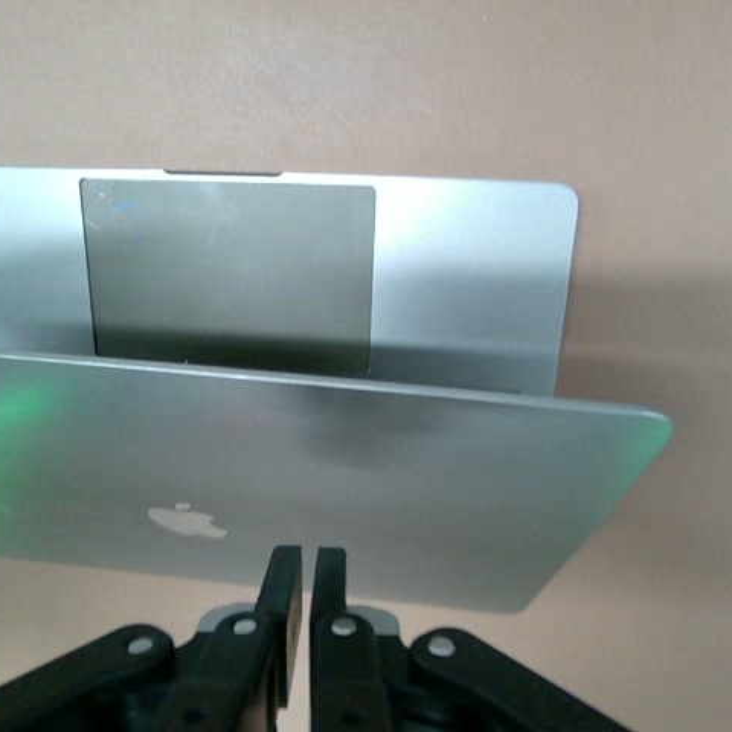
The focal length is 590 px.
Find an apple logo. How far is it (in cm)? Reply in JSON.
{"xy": [188, 520], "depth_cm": 24.4}
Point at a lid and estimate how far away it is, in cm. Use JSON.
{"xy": [317, 452], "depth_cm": 18.9}
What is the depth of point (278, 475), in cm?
20.3
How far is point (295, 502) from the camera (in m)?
0.216
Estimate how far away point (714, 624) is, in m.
0.301
